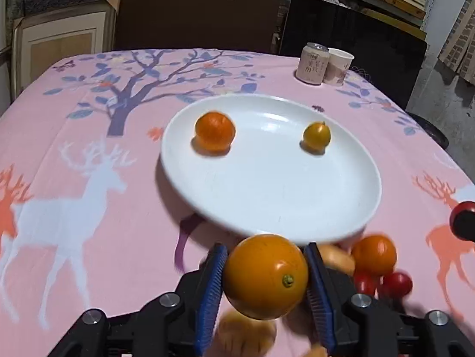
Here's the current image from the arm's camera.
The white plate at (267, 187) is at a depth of twenty-nine centimetres.
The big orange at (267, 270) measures three centimetres across.
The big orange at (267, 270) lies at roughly ten centimetres from the camera.
